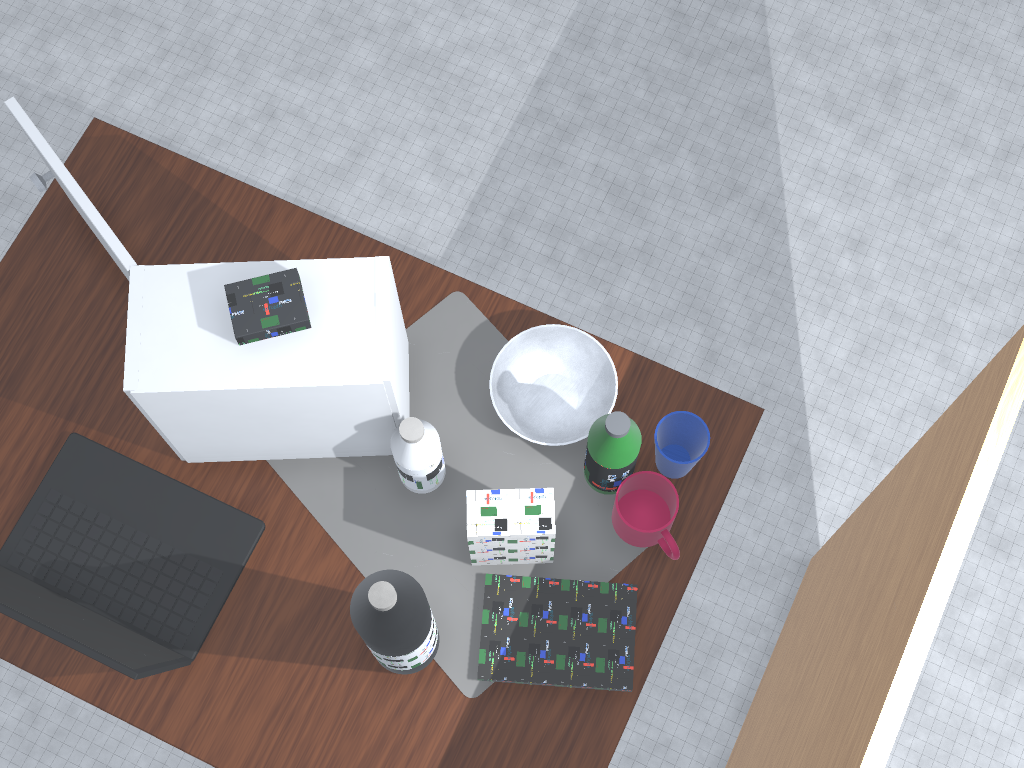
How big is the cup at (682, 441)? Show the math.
Physical span ~ 8.5 cm
Edge pixels: (682, 411), (682, 476)
Span in the image = 476 - 411 = 65 px
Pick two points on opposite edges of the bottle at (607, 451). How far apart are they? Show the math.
Physical span ~ 6.4 cm
Edge pixels: (586, 448), (637, 457)
Span in the image = sqrt((637 - 586)**2 + (457 - 448)**2) = 52 px
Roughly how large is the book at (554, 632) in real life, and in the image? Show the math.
Physical span ~ 19.7 cm
Edge pixels: (481, 627), (634, 638)
Span in the image = sqrt((634 - 481)**2 + (638 - 627)**2) = 153 px
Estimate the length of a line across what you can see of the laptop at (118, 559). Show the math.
Physical span ~ 30.0 cm
Edge pixels: (23, 512), (220, 611)
Span in the image = sqrt((220 - 23)**2 + (611 - 512)**2) = 220 px
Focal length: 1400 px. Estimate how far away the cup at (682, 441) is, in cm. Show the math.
Depth = focal length * physical span / span in the image = 1400 * 8.5 / 65 = 183.1 cm
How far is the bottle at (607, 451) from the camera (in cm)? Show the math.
Depth = focal length * physical span / span in the image = 1400 * 6.4 / 52 = 172.3 cm
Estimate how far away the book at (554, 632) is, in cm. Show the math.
Depth = focal length * physical span / span in the image = 1400 * 19.7 / 153 = 180.3 cm
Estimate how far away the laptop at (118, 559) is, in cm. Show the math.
Depth = focal length * physical span / span in the image = 1400 * 30.0 / 220 = 190.9 cm
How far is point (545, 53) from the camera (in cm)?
282.0
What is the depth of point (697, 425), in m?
1.81
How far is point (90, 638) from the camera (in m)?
1.67
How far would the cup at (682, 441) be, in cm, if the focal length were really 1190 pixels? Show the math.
Depth = focal length * physical span / span in the image = 1190 * 8.5 / 65 = 155.6 cm
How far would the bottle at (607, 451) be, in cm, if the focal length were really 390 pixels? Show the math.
Depth = focal length * physical span / span in the image = 390 * 6.4 / 52 = 48.0 cm
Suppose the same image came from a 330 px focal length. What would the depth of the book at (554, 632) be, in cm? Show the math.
Depth = focal length * physical span / span in the image = 330 * 19.7 / 153 = 42.5 cm
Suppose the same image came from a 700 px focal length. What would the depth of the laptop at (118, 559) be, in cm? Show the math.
Depth = focal length * physical span / span in the image = 700 * 30.0 / 220 = 95.5 cm
